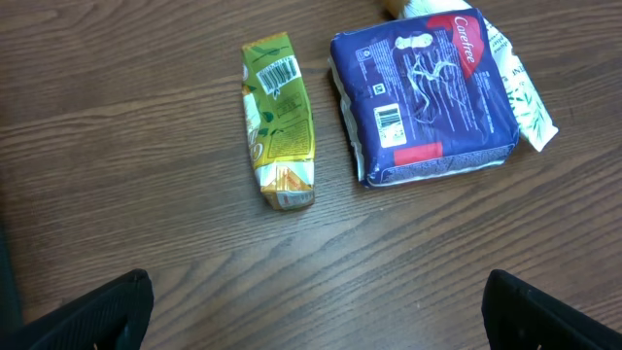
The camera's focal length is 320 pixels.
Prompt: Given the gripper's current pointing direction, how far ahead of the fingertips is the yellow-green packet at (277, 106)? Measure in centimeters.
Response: 17.8 centimeters more.

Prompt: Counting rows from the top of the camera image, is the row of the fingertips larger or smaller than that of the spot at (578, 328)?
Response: The row number is smaller for the fingertips.

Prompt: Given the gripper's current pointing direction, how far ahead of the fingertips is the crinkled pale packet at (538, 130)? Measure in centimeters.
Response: 18.8 centimeters more.

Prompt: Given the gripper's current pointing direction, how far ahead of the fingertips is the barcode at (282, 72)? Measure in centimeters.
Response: 18.2 centimeters more.

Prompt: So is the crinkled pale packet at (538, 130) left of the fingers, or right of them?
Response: The answer is right.

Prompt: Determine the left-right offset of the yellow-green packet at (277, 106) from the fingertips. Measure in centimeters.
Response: 2.7 centimeters to the left, roughly.

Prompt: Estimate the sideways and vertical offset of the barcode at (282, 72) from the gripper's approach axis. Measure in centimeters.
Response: Go 2.3 centimeters to the left and 3.6 centimeters up.

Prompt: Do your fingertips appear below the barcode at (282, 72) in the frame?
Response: Yes.

